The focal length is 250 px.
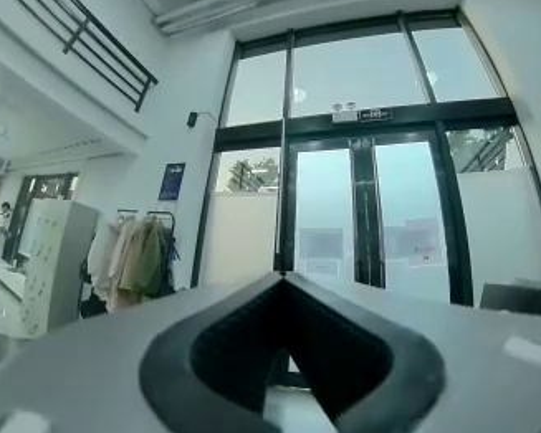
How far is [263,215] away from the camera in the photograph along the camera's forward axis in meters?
2.439

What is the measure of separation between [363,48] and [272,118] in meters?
1.419

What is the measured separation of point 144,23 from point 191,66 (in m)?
1.060

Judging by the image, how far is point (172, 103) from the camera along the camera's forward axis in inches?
109.22

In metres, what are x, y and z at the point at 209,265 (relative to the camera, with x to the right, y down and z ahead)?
(-0.606, 0.499, 2.529)

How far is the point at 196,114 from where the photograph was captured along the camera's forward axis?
2553 mm

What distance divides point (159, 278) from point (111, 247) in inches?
24.75

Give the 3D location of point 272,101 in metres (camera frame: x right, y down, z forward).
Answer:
(0.014, -1.323, 2.667)

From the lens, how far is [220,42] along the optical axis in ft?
9.150

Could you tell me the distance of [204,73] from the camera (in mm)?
2728

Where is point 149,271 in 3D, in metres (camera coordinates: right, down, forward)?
(-0.953, 0.471, 1.943)

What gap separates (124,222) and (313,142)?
1979 mm

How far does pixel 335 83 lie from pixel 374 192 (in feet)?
4.340

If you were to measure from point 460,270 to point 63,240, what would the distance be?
3.742m

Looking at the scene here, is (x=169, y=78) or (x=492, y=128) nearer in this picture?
(x=492, y=128)

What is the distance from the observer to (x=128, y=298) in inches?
80.08

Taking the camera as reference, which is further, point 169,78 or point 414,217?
point 169,78

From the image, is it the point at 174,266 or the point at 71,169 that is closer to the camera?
the point at 174,266

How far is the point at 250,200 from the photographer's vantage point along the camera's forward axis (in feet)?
8.261

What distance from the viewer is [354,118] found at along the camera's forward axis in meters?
2.194

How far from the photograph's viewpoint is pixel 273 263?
2262mm
